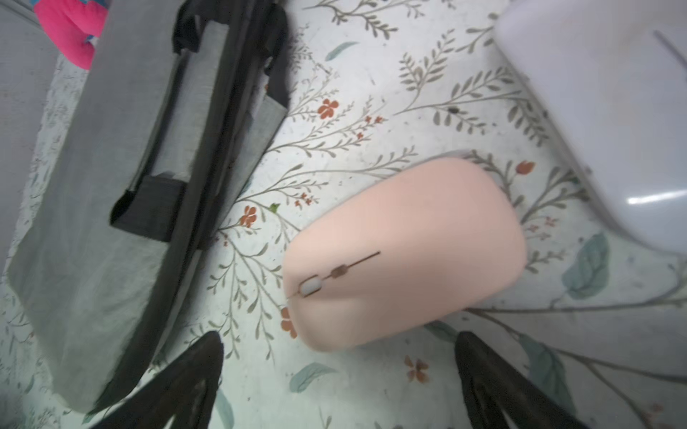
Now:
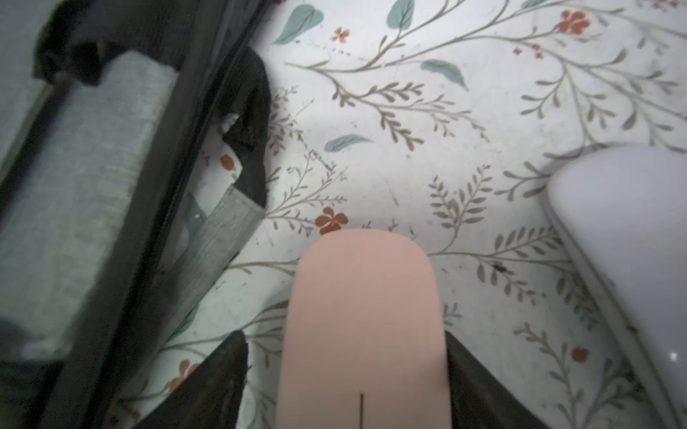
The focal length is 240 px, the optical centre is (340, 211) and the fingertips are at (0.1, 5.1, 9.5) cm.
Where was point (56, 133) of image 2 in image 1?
[183, 83]
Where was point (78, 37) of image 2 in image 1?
[185, 17]
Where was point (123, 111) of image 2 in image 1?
[207, 57]
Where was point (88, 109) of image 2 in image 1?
[194, 64]
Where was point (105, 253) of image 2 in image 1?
[201, 131]
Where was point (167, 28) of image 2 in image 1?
[222, 1]
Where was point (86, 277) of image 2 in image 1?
[195, 143]
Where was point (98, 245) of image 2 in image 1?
[198, 126]
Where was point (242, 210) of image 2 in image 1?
[271, 109]
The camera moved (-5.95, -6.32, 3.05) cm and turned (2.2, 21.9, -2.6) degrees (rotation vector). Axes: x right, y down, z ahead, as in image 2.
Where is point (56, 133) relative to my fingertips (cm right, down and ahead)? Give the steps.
In image 1: (183, 83)
Lens distortion: small, but non-square pixels can throw off triangulation
Depth ~ 9.8 cm
Right of the camera ~ -11.7 cm
Down from the camera ~ -3.0 cm
Offset = (right, down, depth) - fingertips = (-11.7, -3.0, 9.8) - (0.1, 5.1, 9.5) = (-11.8, -8.1, 0.3) cm
Between the fingers? no
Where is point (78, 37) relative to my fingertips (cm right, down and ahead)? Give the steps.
In image 1: (185, 17)
Lens distortion: small, but non-square pixels can throw off triangulation
Depth ~ 8.7 cm
Right of the camera ~ -9.5 cm
Down from the camera ~ -5.9 cm
Offset = (right, down, depth) - fingertips = (-9.5, -5.9, 8.7) - (0.1, 5.1, 9.5) = (-9.6, -11.0, -0.8) cm
Between the fingers? no
